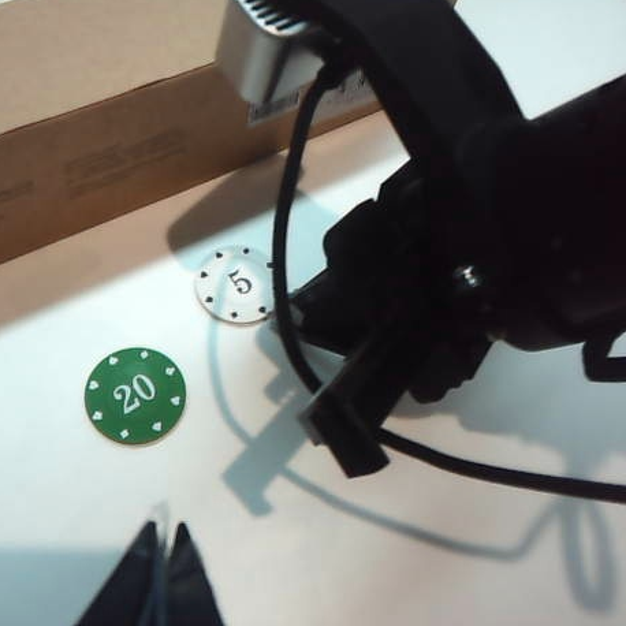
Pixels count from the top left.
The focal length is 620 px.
If objects were handed over in order from the top of the image to the bottom, which of the white chip seen at x=234, y=280 or the green chip seen at x=134, y=390 would be handed over first?
the white chip
If the white chip seen at x=234, y=280 were pushed directly away from the green chip seen at x=134, y=390, would it move to the right or left in the image?
right
If the photo were read like a map with north at the top, which of the white chip seen at x=234, y=280 or the green chip seen at x=134, y=390 would be further south?
the green chip
If the hand sits mid-frame, which side of it, right or left, has more room to spare because of the green chip seen at x=134, y=390?
right
